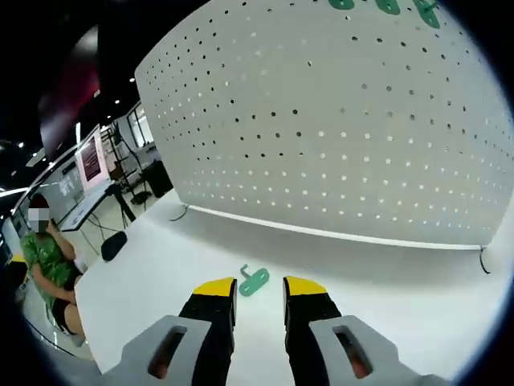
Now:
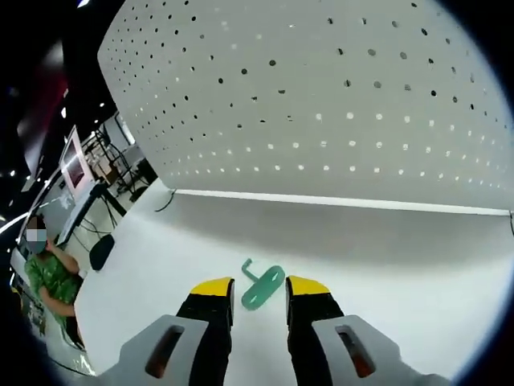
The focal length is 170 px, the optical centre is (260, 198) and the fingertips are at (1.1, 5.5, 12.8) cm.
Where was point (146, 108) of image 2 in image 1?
[173, 125]
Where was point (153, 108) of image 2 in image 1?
[180, 127]
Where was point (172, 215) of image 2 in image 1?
[185, 225]
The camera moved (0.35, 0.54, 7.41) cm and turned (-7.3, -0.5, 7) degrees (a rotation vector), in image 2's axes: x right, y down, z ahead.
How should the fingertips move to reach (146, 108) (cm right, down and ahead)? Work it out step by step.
Same point in image 1: (173, 125)
Lens distortion: too large to triangulate
Depth by eye ≈ 18.0 cm
Right of the camera ≈ -16.5 cm
Down from the camera ≈ -13.1 cm
Offset = (right, down, depth) - fingertips = (-16.5, -13.1, 18.0) - (1.1, 5.5, 12.8) = (-17.6, -18.6, 5.2) cm
Between the fingers? no
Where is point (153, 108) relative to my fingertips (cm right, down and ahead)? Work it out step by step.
Same point in image 1: (180, 127)
Lens distortion: too large to triangulate
Depth by eye ≈ 17.5 cm
Right of the camera ≈ -14.6 cm
Down from the camera ≈ -12.5 cm
Offset = (right, down, depth) - fingertips = (-14.6, -12.5, 17.5) - (1.1, 5.5, 12.8) = (-15.7, -18.0, 4.7) cm
Between the fingers? no
